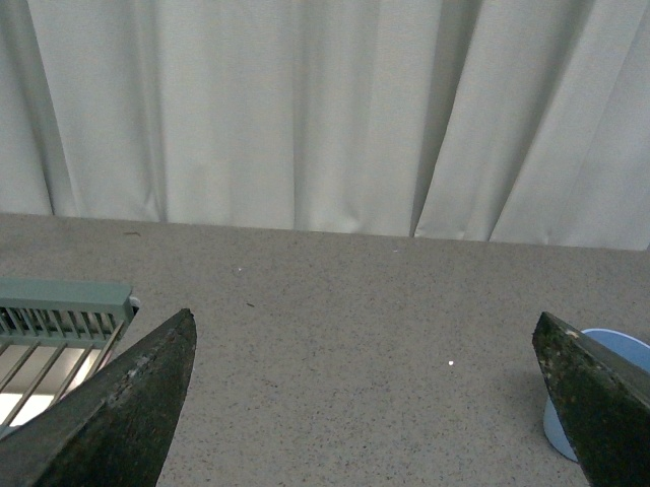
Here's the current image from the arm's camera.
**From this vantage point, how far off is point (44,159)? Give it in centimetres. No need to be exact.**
64

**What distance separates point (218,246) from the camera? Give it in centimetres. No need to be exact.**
62

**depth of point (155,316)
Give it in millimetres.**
491

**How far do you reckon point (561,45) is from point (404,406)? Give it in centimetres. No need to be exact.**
49

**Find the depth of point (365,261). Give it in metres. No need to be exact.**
0.60

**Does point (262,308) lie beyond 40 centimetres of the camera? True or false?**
true

